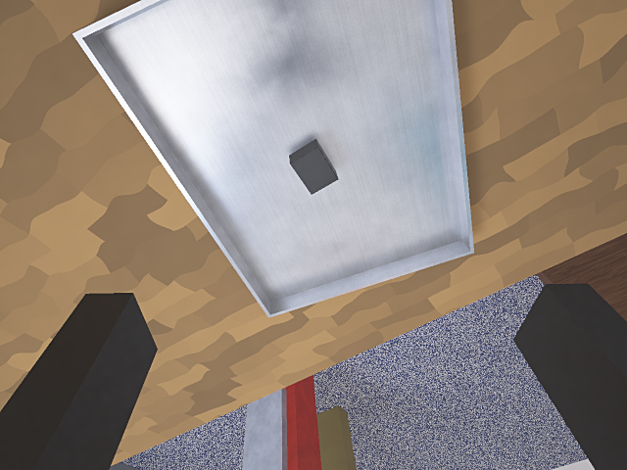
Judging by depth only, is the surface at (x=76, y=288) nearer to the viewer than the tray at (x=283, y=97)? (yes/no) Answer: no
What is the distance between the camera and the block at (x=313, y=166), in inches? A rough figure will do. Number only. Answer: 10
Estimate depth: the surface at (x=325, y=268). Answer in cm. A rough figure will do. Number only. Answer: 32
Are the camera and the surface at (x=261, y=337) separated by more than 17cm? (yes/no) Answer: yes
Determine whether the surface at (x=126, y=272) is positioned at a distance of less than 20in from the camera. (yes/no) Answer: yes
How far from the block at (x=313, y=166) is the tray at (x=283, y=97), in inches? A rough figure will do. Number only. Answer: 2
